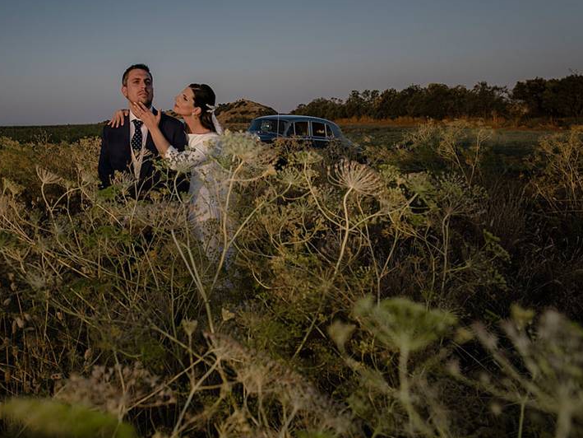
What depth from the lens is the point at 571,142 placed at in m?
6.29

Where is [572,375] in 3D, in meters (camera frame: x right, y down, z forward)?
(0.71, 0.39, 1.11)

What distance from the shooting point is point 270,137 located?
43.8 feet

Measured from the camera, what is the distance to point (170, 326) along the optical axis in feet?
8.87

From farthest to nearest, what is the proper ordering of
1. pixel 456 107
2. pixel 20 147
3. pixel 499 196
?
pixel 456 107
pixel 20 147
pixel 499 196

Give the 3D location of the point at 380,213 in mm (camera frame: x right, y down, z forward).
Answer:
(438, -26, 2129)

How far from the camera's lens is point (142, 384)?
83.3 inches

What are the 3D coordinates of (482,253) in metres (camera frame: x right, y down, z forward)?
(1.18, 0.22, 2.70)

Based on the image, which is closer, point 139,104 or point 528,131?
point 139,104

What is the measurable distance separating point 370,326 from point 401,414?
505mm

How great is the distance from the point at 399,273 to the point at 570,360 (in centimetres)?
253

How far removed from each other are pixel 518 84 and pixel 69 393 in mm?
50667

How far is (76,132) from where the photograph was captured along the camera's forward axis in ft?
105

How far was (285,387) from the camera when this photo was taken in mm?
1791

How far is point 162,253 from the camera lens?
119 inches

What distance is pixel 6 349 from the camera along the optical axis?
2663 millimetres

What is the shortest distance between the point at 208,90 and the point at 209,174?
8.49 feet

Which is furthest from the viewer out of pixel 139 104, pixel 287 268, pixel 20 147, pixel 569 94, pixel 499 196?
pixel 569 94

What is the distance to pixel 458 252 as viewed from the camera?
4.97 metres

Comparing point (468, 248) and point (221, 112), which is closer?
point (468, 248)

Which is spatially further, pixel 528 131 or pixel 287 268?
pixel 528 131

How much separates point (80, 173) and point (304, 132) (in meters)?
11.3

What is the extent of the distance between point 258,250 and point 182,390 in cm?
104
